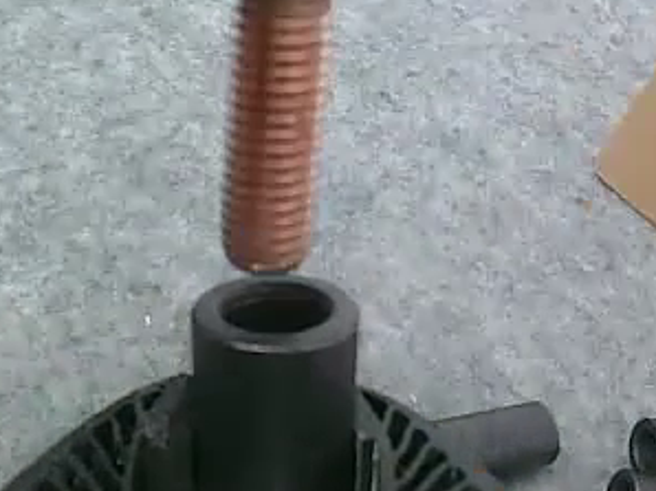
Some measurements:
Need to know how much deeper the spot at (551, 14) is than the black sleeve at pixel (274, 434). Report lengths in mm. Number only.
306
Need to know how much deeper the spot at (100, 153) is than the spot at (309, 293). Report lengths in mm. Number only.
184
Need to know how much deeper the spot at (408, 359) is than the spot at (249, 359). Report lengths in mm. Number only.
180
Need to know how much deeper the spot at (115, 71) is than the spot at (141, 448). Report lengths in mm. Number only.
221
